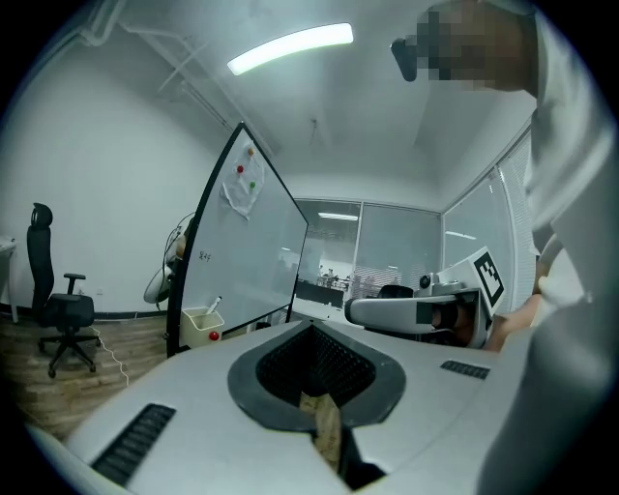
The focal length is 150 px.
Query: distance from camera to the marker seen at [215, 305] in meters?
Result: 0.48
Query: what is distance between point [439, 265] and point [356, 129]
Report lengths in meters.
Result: 2.56
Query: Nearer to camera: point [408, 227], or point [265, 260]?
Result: point [265, 260]
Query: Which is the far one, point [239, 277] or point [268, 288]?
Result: point [268, 288]
